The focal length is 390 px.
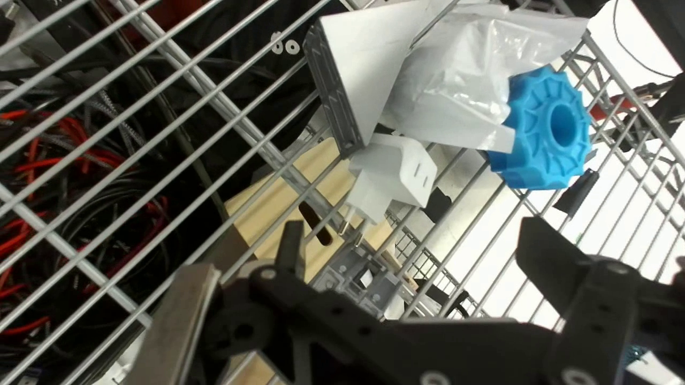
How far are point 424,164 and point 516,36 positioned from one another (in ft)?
0.32

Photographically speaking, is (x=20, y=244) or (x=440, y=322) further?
(x=20, y=244)

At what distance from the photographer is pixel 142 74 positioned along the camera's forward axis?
0.29 meters

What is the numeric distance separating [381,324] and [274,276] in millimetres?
38

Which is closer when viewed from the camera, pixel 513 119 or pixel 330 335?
pixel 330 335

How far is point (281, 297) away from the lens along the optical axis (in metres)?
0.10

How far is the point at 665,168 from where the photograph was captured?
361 millimetres

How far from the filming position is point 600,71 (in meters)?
0.34

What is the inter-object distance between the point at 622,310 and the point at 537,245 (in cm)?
5.6

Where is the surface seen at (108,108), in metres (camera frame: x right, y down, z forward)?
(-0.171, -0.063, 0.287)

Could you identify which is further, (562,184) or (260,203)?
(260,203)

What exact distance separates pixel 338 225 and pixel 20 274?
27.3cm

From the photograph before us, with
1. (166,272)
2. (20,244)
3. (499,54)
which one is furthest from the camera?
(166,272)

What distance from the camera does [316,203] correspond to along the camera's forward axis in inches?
9.76

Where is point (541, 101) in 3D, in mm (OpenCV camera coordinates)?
(131, -61, 259)

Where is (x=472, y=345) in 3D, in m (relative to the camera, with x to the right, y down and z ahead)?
(0.029, 0.034, 0.088)

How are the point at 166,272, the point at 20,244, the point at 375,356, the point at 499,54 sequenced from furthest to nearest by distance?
1. the point at 166,272
2. the point at 20,244
3. the point at 499,54
4. the point at 375,356

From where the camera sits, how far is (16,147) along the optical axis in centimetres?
19.1

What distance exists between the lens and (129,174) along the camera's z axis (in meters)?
0.33

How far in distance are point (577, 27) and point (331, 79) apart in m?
0.15

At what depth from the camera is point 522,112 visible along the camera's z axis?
0.25m

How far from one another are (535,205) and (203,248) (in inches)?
9.89

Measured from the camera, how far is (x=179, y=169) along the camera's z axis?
0.21m
